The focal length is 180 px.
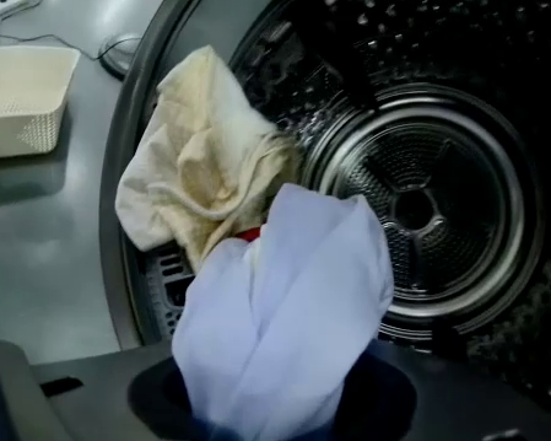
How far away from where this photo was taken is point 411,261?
365 millimetres

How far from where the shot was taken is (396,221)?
39.6cm

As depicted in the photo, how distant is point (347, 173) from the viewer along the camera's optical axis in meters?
0.462

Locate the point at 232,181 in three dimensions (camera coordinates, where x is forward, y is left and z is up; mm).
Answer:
(122, 29, 26)

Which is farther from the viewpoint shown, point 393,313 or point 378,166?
point 378,166

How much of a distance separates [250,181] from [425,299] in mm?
448

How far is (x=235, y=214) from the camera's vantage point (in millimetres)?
124

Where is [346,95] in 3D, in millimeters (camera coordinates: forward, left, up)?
(374, -161, 291)

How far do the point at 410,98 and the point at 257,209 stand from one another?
0.472 m

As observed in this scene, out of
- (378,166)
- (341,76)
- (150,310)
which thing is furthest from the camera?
(378,166)

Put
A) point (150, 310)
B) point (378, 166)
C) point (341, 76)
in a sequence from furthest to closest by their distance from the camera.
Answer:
point (378, 166), point (341, 76), point (150, 310)

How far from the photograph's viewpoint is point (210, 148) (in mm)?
117

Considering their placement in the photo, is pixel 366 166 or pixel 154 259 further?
pixel 366 166

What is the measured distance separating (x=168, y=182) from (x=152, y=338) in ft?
0.408

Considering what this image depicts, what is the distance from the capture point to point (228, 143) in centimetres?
12.9

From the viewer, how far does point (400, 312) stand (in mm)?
337

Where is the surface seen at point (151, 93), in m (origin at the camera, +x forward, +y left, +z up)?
(0.130, 0.108, 0.113)

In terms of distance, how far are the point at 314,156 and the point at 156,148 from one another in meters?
0.413

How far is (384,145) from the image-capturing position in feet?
1.349

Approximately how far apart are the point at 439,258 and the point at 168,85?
1.747 ft

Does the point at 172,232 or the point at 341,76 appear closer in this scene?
the point at 172,232

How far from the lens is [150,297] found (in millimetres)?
121
